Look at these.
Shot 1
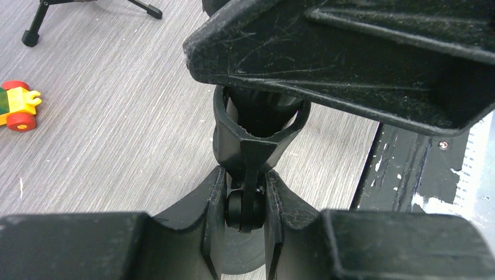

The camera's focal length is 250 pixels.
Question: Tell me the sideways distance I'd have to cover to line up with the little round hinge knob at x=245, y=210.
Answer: 2 mm to the right

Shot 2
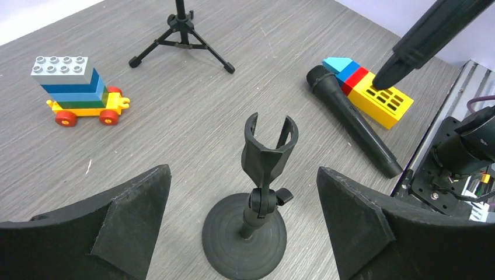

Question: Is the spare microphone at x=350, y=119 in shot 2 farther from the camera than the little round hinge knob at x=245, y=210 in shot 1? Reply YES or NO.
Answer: YES

